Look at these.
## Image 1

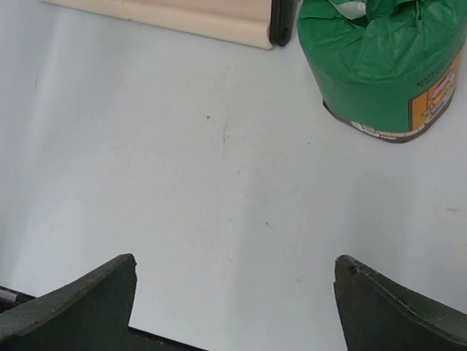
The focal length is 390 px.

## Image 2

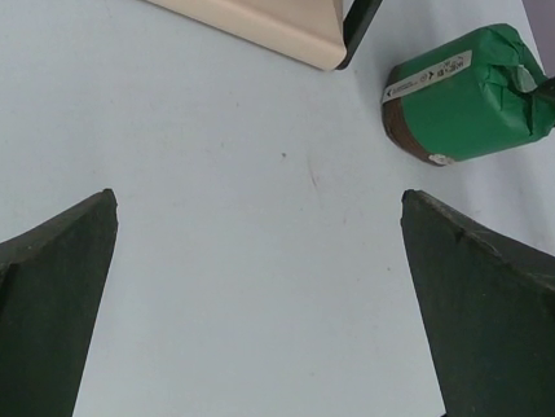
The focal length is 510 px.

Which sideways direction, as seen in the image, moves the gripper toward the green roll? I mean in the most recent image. Right.
